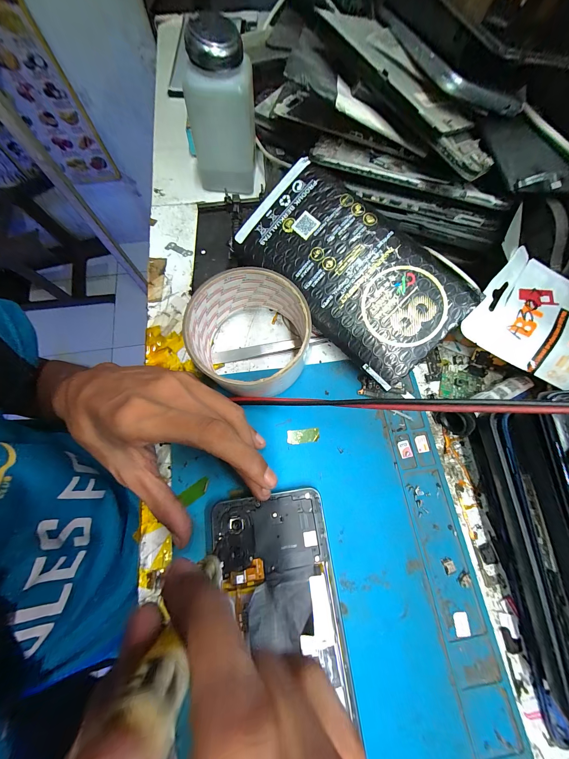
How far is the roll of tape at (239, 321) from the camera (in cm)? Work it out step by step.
Opposite edges: (246, 267), (246, 397)
Actual size ≈ 9.5 cm
Size in the image = 397 - 267 = 130 px
Focal length ≈ 250 px
Distance from the camera = focal length × actual size / size in the image = 250 × 9.5 / 130 = 18.3 cm
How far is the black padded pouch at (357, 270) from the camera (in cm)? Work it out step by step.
Opposite edges: (269, 192), (439, 343)
Actual size ≈ 16.5 cm
Size in the image = √((439 - 269)² + (343 - 192)²) = 227 px
Distance from the camera = focal length × actual size / size in the image = 250 × 16.5 / 227 = 18.2 cm
